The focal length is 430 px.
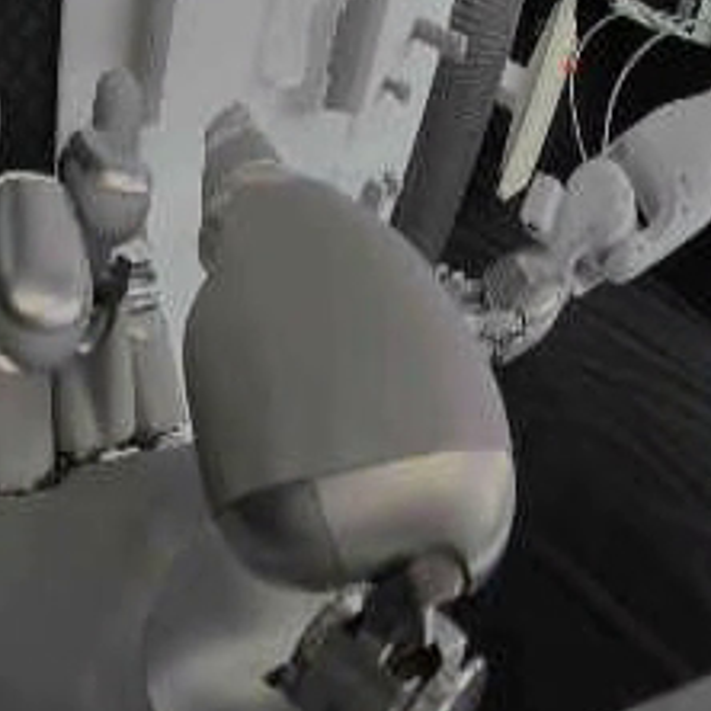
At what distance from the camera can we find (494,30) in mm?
555

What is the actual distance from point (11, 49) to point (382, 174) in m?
0.333

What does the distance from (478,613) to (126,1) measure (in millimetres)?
1085

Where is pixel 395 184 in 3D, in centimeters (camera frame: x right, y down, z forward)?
(4.0, -12.0, 38.6)

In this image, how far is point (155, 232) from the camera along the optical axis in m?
0.190

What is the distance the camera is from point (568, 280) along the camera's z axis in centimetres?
48.0

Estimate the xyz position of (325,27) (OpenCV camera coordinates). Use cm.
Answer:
(-0.8, -13.7, 20.2)

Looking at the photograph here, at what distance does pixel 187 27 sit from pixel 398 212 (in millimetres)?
385

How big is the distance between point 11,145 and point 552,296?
1.646 ft

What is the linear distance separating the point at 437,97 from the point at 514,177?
1.275m

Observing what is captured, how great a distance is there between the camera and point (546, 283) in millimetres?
481

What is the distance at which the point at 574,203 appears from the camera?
0.456 m

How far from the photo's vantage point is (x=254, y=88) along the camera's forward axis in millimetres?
198

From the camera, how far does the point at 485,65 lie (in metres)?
0.579

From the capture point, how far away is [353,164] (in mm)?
332

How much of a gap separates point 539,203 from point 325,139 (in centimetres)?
28.4

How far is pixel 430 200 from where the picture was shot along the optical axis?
2.028 feet

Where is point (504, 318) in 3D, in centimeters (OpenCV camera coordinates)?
(16.2, -2.5, 47.7)

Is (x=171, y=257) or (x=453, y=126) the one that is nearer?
(x=171, y=257)
